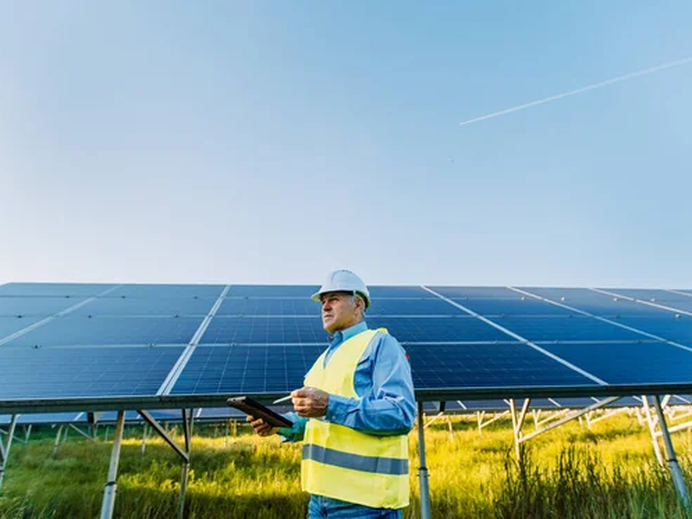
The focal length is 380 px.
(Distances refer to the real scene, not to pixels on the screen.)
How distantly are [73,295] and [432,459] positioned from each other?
9.90m

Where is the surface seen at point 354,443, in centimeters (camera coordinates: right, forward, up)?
(4, 216, -105)

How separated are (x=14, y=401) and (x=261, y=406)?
2.64 meters

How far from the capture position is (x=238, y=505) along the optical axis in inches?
249

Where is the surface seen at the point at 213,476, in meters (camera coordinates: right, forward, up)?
(-3.09, 8.64, -5.07)

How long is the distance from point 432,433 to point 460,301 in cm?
820

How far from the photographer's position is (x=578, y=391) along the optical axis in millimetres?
4204

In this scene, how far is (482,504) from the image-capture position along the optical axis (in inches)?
232

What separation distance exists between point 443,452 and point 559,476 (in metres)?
6.16

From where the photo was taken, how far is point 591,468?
18.1 feet

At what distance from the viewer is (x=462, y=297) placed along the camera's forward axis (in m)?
9.33

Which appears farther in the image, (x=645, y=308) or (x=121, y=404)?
(x=645, y=308)

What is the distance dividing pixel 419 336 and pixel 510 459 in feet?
7.32

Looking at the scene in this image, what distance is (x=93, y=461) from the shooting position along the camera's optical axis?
1084 cm

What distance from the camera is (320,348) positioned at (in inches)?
203

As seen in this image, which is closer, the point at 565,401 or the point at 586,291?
the point at 586,291

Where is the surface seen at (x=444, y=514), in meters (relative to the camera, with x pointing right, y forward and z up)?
(1.48, 5.91, -3.90)

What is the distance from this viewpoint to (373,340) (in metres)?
2.38

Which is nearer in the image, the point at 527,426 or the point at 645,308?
the point at 645,308

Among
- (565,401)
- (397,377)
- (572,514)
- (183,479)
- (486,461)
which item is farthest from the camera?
(565,401)

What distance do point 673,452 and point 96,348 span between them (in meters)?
7.08

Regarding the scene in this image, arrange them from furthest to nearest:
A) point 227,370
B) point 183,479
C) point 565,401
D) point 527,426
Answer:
point 527,426
point 565,401
point 183,479
point 227,370

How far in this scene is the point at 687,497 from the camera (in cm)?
436
